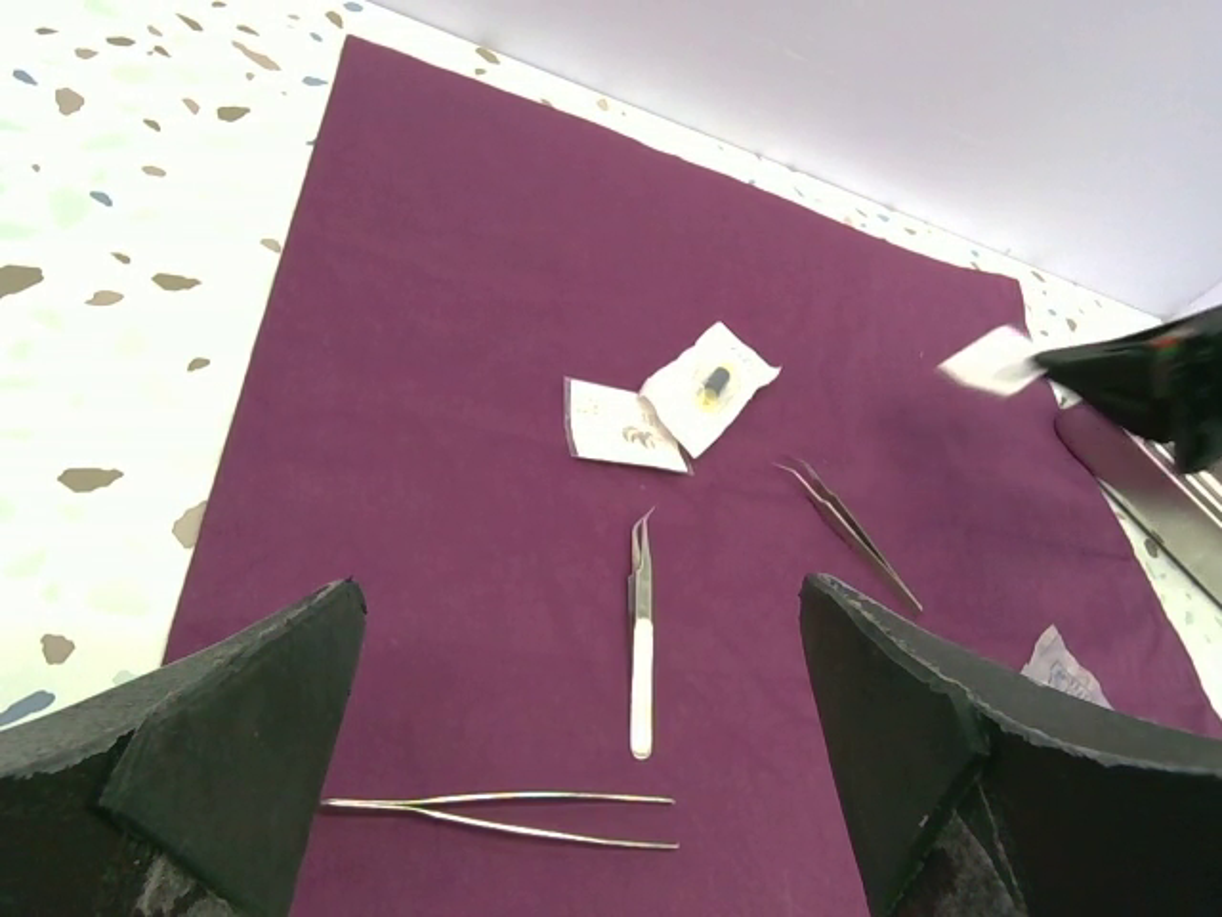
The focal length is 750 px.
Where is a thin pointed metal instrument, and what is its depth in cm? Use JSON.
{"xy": [829, 507], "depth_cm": 43.0}
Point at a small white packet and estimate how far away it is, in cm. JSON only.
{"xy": [697, 392], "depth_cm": 43.4}
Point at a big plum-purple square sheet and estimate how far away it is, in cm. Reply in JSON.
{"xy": [489, 247], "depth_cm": 43.4}
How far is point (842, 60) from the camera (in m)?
0.594
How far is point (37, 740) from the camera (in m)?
0.075
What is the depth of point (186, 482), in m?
0.289
